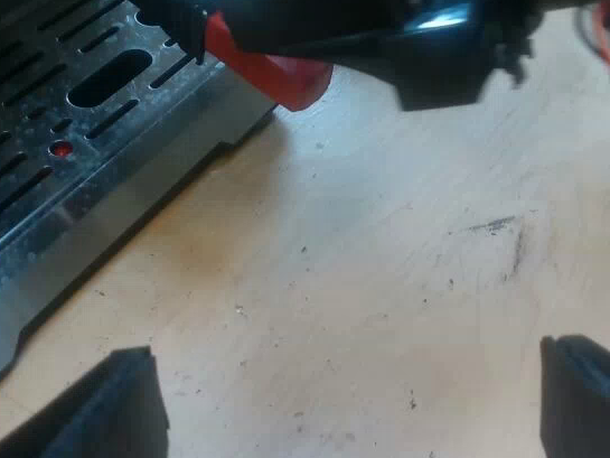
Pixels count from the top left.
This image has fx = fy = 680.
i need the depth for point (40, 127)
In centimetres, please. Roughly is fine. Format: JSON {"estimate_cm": 34}
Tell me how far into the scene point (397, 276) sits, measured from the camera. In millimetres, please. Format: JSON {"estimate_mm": 377}
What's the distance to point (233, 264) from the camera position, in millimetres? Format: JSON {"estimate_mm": 370}
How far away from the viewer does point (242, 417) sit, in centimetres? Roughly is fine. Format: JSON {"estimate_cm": 32}
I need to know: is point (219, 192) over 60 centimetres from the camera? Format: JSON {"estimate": false}
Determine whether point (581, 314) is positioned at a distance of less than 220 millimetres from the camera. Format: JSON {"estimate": false}
